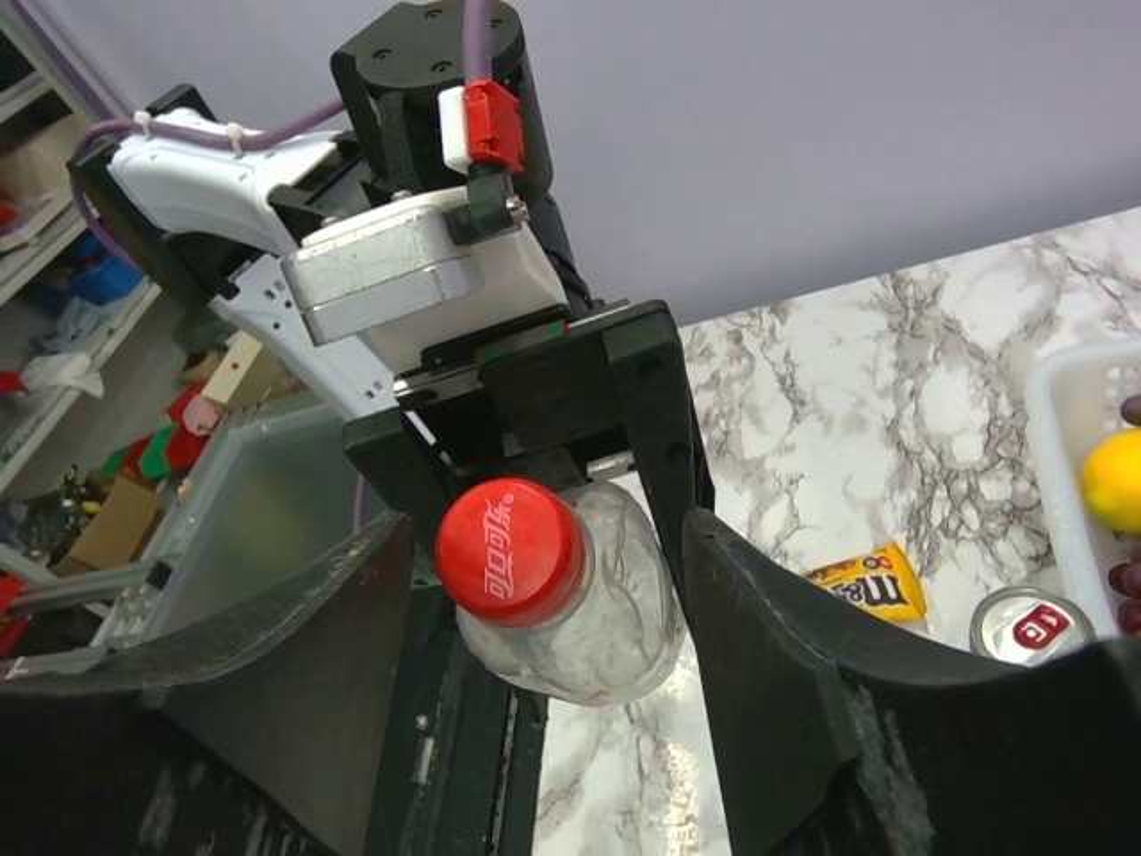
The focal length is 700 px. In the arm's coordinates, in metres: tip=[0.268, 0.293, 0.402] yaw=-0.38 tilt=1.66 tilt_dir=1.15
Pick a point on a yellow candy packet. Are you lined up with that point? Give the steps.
Yellow candy packet: at (867, 582)
Where the gripper would land if lowered straight down: (607, 617)
Offset right in the image: about 0.096 m
Offset up in the image: about 0.186 m
Image right, in the arm's axes = (cos(yaw), sin(yaw)) = (cos(-0.38), sin(-0.38)) = (0.929, -0.371)
Image up, in the arm's axes = (-sin(yaw), cos(yaw)) = (0.371, 0.929)
Move = offset right * image right + offset up * image up = 0.096 * (0.929, -0.371) + 0.186 * (0.371, 0.929) = (0.158, 0.137) m
Target = tip + move = (0.268, 0.293) + (0.158, 0.137) = (0.426, 0.430) m
Length of the move = sqrt(0.158^2 + 0.137^2) = 0.209 m
Lined up (within 0.02 m)? 0.209 >= 0.02, so no
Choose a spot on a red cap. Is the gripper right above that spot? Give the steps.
Red cap: at (512, 551)
Where the gripper would land if lowered straight down: (607, 617)
Offset right in the image: about -0.004 m
Offset up in the image: about -0.010 m, ignoring height (the point only appears above the landing spot because of the viewpoint)
Image right, in the arm's axes = (cos(yaw), sin(yaw)) = (cos(-0.38), sin(-0.38)) = (0.929, -0.371)
Image up, in the arm's axes = (-sin(yaw), cos(yaw)) = (0.371, 0.929)
Move = offset right * image right + offset up * image up = -0.004 * (0.929, -0.371) + (-0.010) * (0.371, 0.929) = (-0.007, -0.008) m
Target = tip + move = (0.268, 0.293) + (-0.007, -0.008) = (0.261, 0.285) m
Length of the move = sqrt((-0.007)^2 + (-0.008)^2) = 0.011 m
Lined up (within 0.02 m)? 0.011 < 0.02, so yes
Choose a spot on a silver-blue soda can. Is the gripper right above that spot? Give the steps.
Silver-blue soda can: at (1031, 626)
Where the gripper would land if lowered straight down: (607, 617)
Offset right in the image: about 0.148 m
Offset up in the image: about 0.079 m
Image right, in the arm's axes = (cos(yaw), sin(yaw)) = (cos(-0.38), sin(-0.38)) = (0.929, -0.371)
Image up, in the arm's axes = (-sin(yaw), cos(yaw)) = (0.371, 0.929)
Move = offset right * image right + offset up * image up = 0.148 * (0.929, -0.371) + 0.079 * (0.371, 0.929) = (0.167, 0.018) m
Target = tip + move = (0.268, 0.293) + (0.167, 0.018) = (0.435, 0.311) m
Length of the move = sqrt(0.167^2 + 0.018^2) = 0.168 m
Lined up (within 0.02 m)? 0.168 >= 0.02, so no
